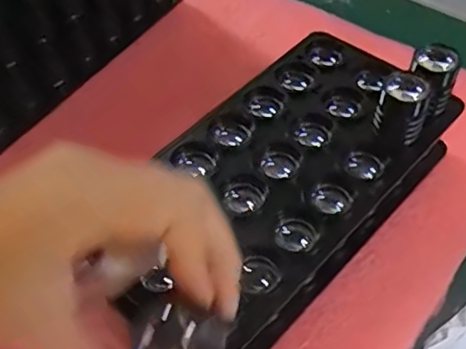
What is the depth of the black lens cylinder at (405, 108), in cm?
27.2
